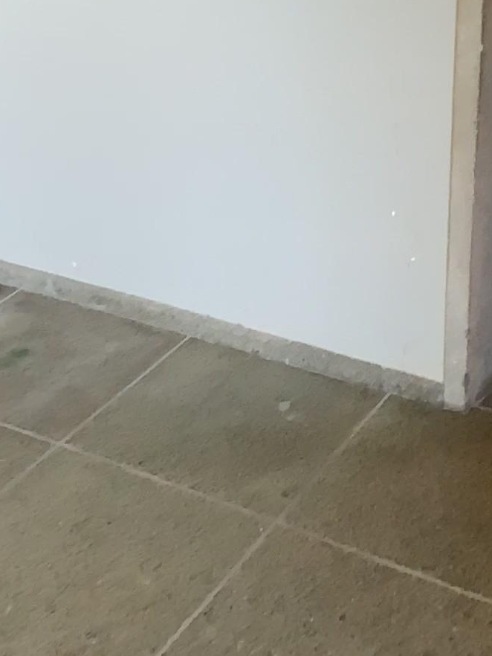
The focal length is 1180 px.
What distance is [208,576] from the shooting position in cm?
274

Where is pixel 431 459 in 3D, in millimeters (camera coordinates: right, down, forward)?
(481, 339, 3061)

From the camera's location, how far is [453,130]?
111 inches

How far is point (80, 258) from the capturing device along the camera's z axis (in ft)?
12.6

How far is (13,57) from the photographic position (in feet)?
11.8

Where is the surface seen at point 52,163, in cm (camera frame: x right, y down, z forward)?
(-60, -51, 371)

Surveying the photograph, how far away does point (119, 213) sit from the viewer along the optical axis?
3.66 meters

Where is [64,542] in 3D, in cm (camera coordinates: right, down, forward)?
(-44, 52, 288)

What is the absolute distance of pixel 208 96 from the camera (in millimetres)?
3253

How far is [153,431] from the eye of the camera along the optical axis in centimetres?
324

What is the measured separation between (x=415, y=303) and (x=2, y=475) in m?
1.18

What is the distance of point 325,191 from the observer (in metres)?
3.18

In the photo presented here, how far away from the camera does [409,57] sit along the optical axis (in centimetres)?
284
